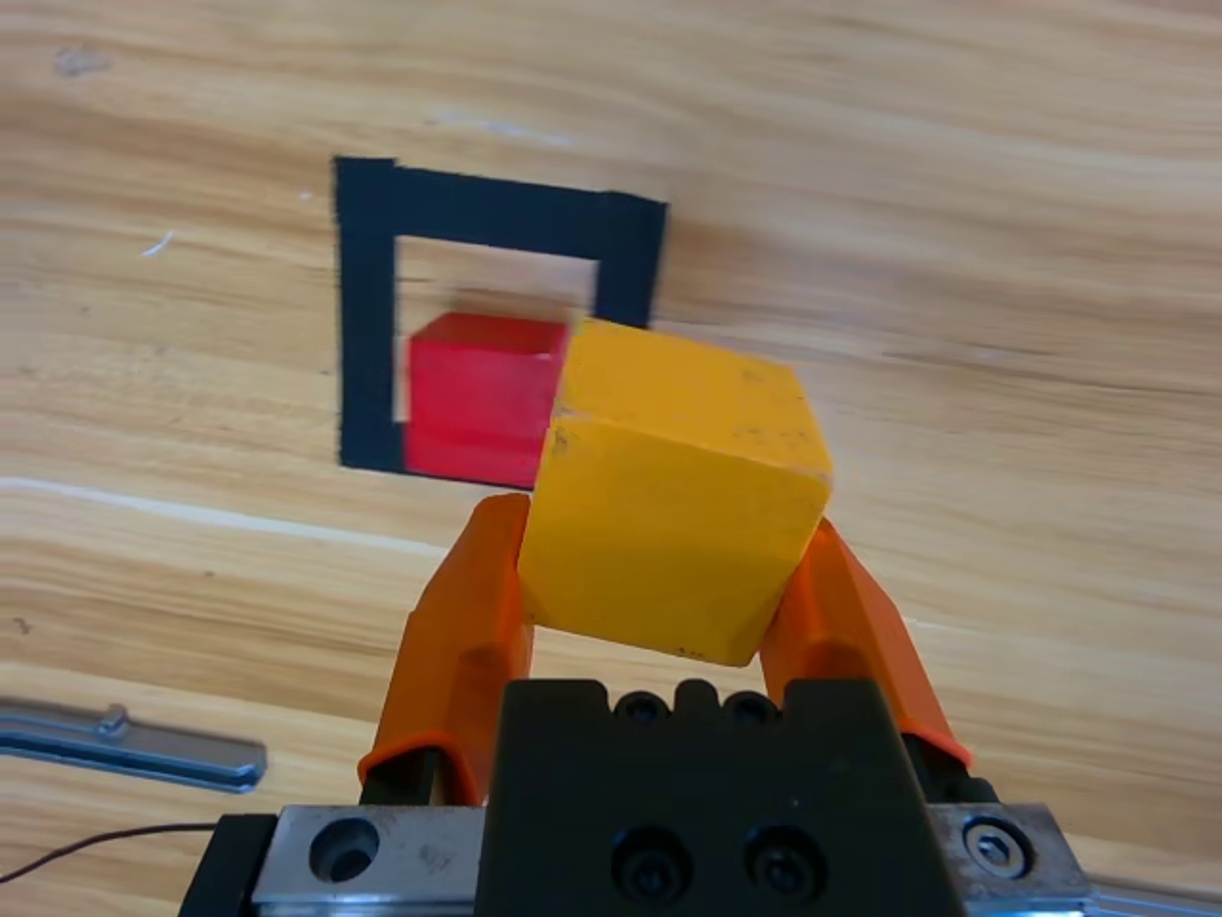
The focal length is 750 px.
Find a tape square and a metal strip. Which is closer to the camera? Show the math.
Tape square: at (369, 327), depth: about 24.5 cm
Metal strip: at (125, 744), depth: about 31.7 cm
Compare the depths: 24.5 < 31.7
Closer: tape square
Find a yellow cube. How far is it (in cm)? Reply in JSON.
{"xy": [674, 501], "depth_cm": 11.3}
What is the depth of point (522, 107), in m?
0.214
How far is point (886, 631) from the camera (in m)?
0.105
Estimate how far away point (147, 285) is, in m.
0.245
